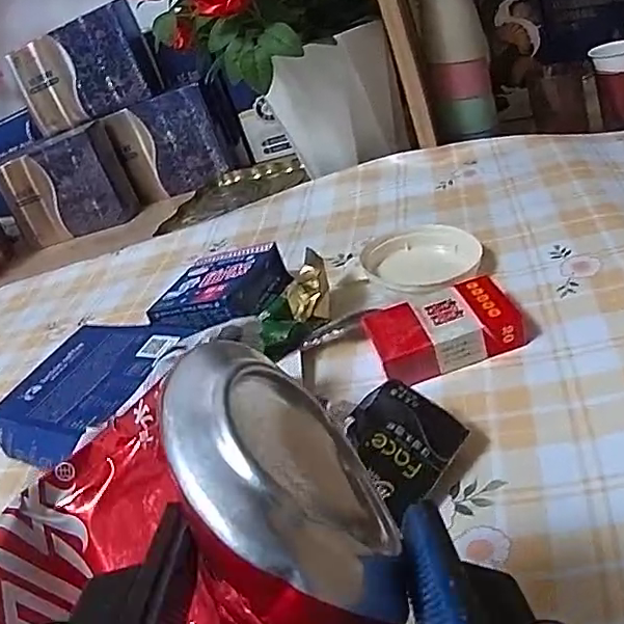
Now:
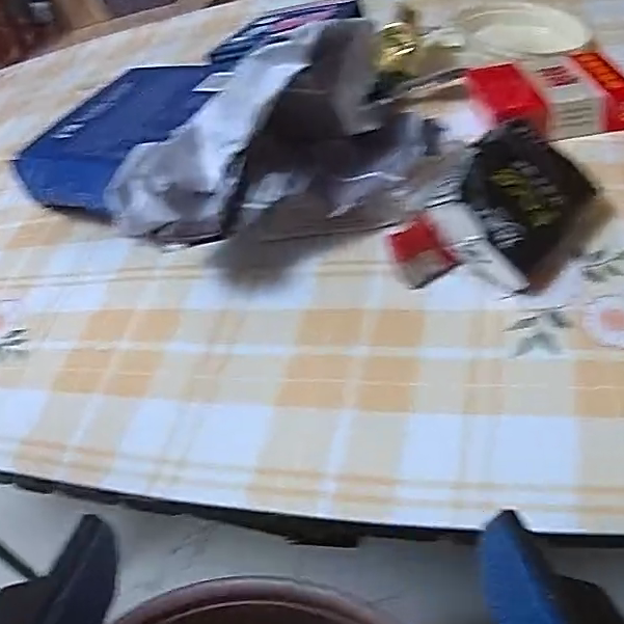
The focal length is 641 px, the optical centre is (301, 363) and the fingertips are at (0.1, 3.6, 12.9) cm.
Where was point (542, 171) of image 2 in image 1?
[409, 431]
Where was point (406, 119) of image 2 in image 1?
[317, 366]
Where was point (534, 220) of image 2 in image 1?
[405, 473]
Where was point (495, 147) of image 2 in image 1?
[370, 414]
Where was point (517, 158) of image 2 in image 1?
[389, 421]
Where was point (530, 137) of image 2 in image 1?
[401, 398]
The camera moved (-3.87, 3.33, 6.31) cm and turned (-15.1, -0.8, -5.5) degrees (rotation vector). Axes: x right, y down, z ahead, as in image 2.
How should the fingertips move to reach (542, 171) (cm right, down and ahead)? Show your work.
Match in image 1: (409, 431)
Lens distortion: too large to triangulate
Depth by eye ≈ 23.3 cm
Right of the camera ≈ 9.5 cm
Down from the camera ≈ -7.6 cm
From the fingertips = (right, down, depth) - fingertips = (9.5, -7.6, 23.3) - (0.1, 3.6, 12.9) = (9.4, -11.2, 10.4) cm
Between the fingers? no
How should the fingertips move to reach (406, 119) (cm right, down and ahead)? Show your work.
Match in image 1: (317, 366)
Lens distortion: too large to triangulate
Depth by eye ≈ 25.4 cm
Right of the camera ≈ 4.4 cm
Down from the camera ≈ -10.3 cm
From the fingertips = (right, down, depth) - fingertips = (4.4, -10.3, 25.4) - (0.1, 3.6, 12.9) = (4.3, -13.9, 12.5) cm
Between the fingers? no
